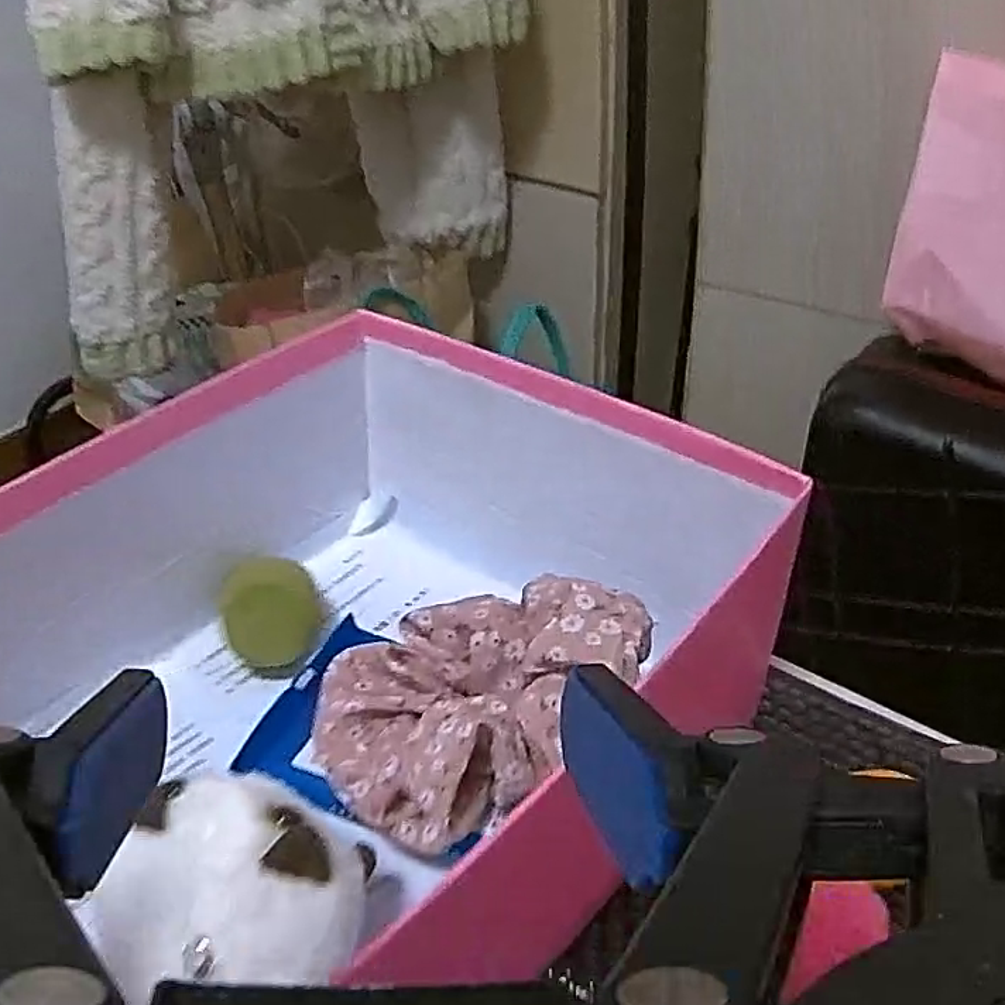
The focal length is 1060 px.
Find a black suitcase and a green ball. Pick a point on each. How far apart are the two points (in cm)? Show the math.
Black suitcase: at (980, 549), depth ≈ 78.5 cm
Green ball: at (268, 607), depth ≈ 39.9 cm
Difference in the image plane ≈ 56.6 cm
Depth difference = 78.5 - 39.9 = 38.6 cm
Distance = sqrt(difference in the image plane^2 + depth difference^2) = sqrt(56.6^2 + 38.6^2) = 68.5 cm
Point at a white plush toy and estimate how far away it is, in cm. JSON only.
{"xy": [232, 887], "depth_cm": 24.6}
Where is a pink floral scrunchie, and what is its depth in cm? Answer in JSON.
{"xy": [474, 676], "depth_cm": 33.9}
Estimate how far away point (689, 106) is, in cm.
121.8
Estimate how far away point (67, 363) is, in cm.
171.8
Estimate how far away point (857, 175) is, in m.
0.930
